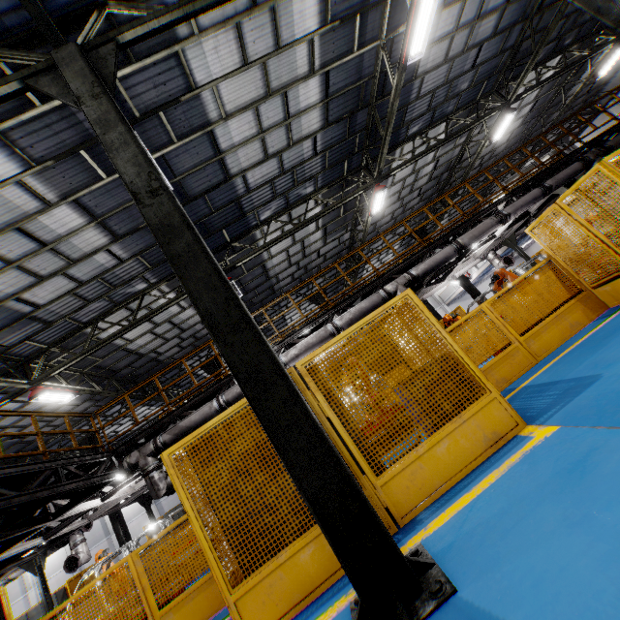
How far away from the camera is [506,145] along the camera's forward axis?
70.3ft

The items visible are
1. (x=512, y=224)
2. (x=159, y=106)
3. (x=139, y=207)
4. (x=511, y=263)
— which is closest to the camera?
(x=139, y=207)

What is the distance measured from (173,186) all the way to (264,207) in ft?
12.5

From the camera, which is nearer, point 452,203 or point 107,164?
point 107,164

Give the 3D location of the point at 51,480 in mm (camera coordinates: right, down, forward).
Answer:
(-6851, 4512, 8227)

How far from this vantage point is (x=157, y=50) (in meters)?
6.33

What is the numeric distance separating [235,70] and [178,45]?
1429 mm

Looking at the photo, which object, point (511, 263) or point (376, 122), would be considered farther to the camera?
point (511, 263)

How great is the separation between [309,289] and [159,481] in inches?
608

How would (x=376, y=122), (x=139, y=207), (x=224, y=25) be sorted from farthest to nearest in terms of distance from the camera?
(x=376, y=122) → (x=224, y=25) → (x=139, y=207)

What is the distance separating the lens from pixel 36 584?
91.8ft

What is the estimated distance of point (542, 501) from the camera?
244 centimetres

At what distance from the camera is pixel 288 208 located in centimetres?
1290

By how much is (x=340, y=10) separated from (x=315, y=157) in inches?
163

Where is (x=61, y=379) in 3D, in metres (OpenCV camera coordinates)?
(-9.95, 2.77, 12.41)

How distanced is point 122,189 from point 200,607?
30.3ft

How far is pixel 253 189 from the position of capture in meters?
11.0

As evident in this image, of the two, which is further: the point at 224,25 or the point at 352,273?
the point at 352,273

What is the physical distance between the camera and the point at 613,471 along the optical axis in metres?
2.24

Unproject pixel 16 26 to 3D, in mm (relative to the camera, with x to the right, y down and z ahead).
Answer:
(-4771, -4613, 5047)

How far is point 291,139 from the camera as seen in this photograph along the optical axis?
33.0 feet

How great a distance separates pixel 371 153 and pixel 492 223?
19.4ft

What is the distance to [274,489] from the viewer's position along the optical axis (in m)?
3.74
